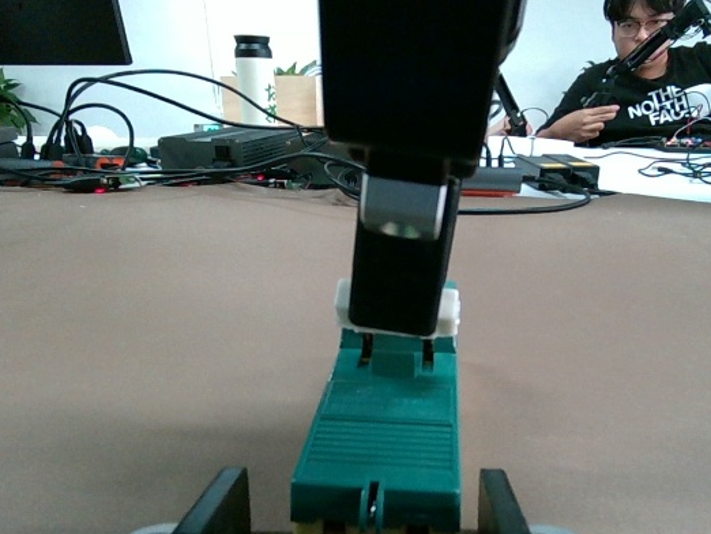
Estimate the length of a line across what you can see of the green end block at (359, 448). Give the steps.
True span ≈ 4.3 cm
Opposite edges: (305, 445), (460, 455)
Apparent span = √((460 - 305)² + (455 - 445)²) = 155 px
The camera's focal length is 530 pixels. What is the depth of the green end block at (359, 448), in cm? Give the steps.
Distance from the camera = focal length × true span / apparent span = 530 × 4.3 / 155 = 14.7 cm
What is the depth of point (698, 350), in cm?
26.2
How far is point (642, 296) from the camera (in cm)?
32.8
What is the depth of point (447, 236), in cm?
14.8
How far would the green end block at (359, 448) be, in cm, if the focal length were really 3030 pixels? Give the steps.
Distance from the camera = focal length × true span / apparent span = 3030 × 4.3 / 155 = 84.1 cm
